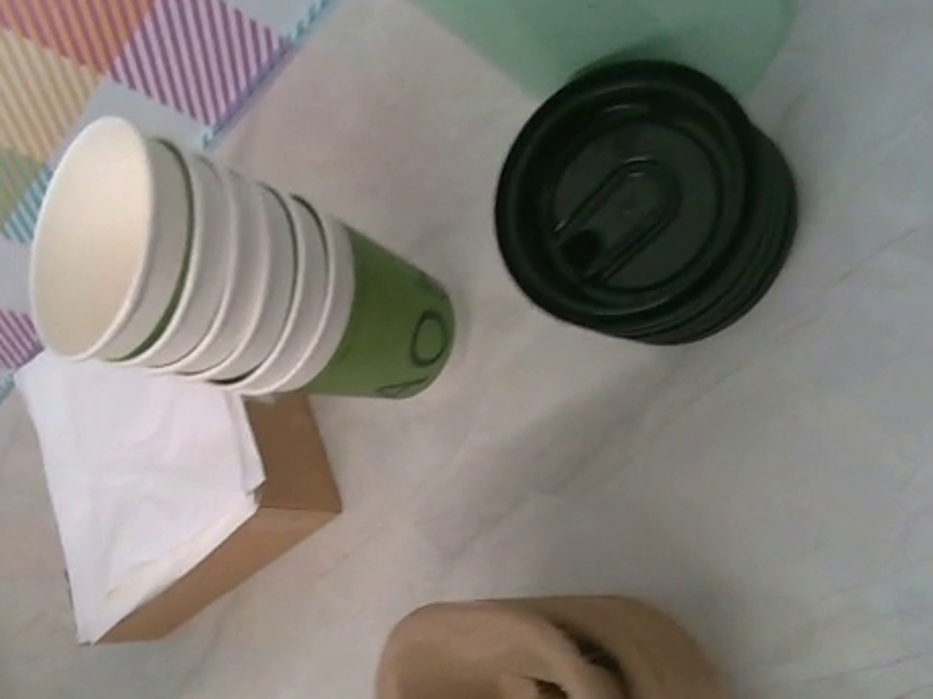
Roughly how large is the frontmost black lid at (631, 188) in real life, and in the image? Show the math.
Actual span ≈ 9.2 cm
Endpoints: (592, 328), (666, 64)
Span in the image = √((666 - 592)² + (328 - 64)²) = 274 px
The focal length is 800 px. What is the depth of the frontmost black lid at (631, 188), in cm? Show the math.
Distance = focal length · actual span / span in the image = 800 · 9.2 / 274 = 26.9 cm
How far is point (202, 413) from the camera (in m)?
0.448
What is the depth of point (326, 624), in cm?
45.4
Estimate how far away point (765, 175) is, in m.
0.266
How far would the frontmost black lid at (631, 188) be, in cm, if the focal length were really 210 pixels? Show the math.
Distance = focal length · actual span / span in the image = 210 · 9.2 / 274 = 7.1 cm
